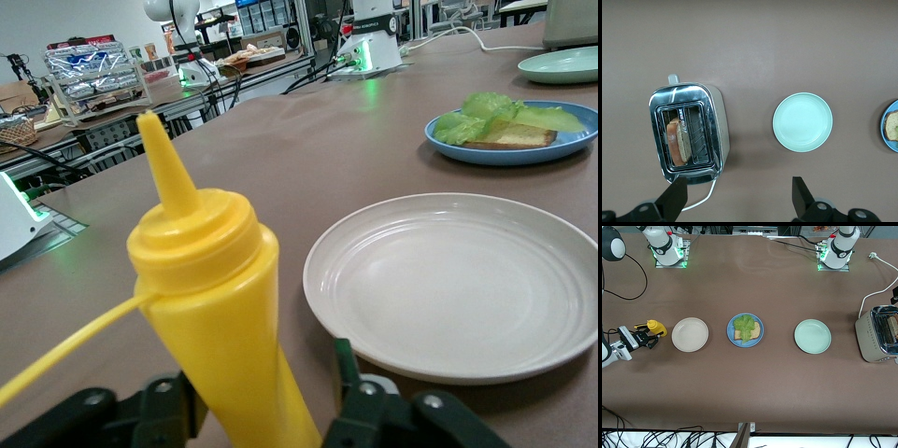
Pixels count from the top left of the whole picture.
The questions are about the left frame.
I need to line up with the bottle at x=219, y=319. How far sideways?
Left: 13 millimeters.

